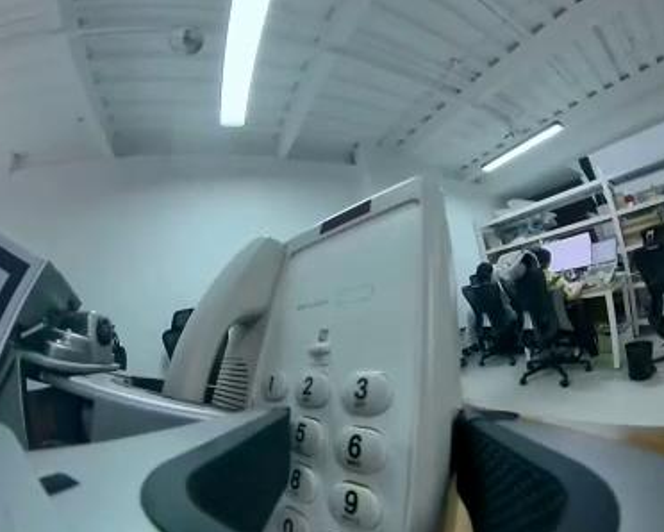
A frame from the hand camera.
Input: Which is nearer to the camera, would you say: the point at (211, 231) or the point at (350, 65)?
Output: point at (350, 65)
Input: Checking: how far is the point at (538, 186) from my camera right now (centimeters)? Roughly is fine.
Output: 366
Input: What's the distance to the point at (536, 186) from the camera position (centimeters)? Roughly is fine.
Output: 364
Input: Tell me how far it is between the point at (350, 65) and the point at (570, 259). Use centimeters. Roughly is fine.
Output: 282
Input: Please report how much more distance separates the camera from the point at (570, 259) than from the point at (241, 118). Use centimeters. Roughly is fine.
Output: 34
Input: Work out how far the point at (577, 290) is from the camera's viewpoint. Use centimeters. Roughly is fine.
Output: 169
